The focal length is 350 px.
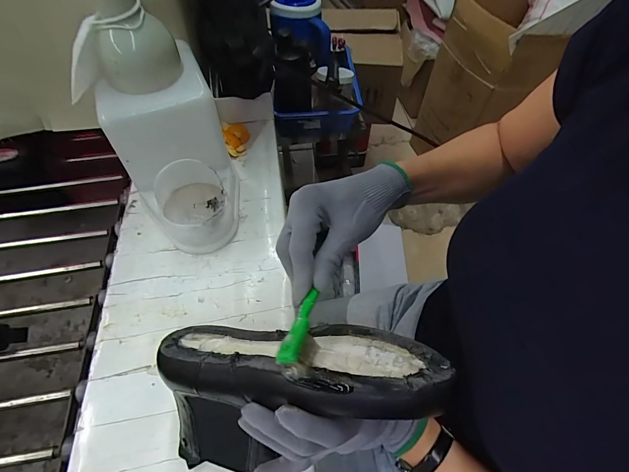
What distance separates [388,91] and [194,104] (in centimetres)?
90.7

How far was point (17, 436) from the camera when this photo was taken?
517 millimetres

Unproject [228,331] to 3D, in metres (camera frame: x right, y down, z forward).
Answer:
(-0.078, 0.086, 0.313)

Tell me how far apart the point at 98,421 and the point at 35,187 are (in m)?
0.45

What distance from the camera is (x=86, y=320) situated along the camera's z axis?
620 millimetres

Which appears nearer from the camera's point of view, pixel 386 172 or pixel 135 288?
pixel 386 172

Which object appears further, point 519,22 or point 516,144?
point 519,22

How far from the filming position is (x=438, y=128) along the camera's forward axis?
1.44 metres

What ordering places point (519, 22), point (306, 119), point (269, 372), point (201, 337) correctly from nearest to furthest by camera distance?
point (269, 372)
point (201, 337)
point (306, 119)
point (519, 22)

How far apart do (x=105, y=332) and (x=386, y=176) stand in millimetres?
364

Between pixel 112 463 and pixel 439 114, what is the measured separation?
148.3 centimetres

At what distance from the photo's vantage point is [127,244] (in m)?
0.48

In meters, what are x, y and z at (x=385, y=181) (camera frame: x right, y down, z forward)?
(0.063, -0.048, 0.305)

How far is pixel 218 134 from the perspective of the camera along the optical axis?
18.23 inches

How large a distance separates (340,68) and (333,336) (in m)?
0.79

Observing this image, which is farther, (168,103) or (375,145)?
(375,145)

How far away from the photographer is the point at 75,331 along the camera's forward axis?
0.61 m

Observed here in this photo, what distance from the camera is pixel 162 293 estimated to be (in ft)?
1.44

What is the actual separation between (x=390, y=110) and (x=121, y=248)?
39.21 inches

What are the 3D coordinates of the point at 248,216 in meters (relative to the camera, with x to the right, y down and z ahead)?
(-0.097, -0.029, 0.509)

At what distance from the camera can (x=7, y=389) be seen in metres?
0.56

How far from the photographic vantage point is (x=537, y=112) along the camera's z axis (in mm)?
346

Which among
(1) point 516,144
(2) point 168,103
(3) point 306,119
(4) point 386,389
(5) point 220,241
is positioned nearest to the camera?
(4) point 386,389
